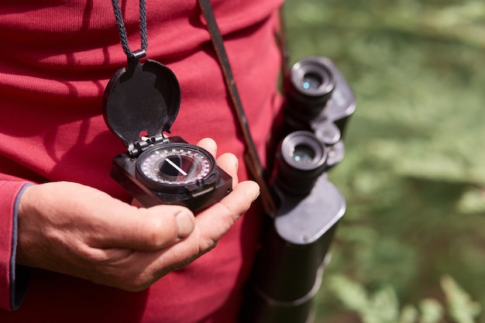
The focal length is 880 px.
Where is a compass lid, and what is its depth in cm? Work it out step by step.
Location: (141, 101)
Endpoints: (115, 134), (167, 67)
Size in pixels = sqrt((167 - 115)^2 + (134 - 67)^2) = 85 px
True size: about 5.7 cm
Distance = focal length * true size / size in pixels = 880 * 5.7 / 85 = 59.0 cm
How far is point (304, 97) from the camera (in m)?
0.730
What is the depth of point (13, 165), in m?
0.581
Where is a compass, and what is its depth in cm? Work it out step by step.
Location: (154, 149)
Endpoints: (120, 69), (194, 210)
Size in pixels = sqrt((194 - 120)^2 + (210 - 69)^2) = 159 px
True size: about 10.5 cm
Distance = focal length * true size / size in pixels = 880 * 10.5 / 159 = 58.1 cm
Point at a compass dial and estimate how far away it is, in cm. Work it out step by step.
Location: (174, 166)
Endpoints: (136, 170), (214, 162)
Size in pixels = sqrt((214 - 136)^2 + (170 - 162)^2) = 78 px
True size: about 5.1 cm
Distance = focal length * true size / size in pixels = 880 * 5.1 / 78 = 57.5 cm
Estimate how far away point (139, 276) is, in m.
0.545
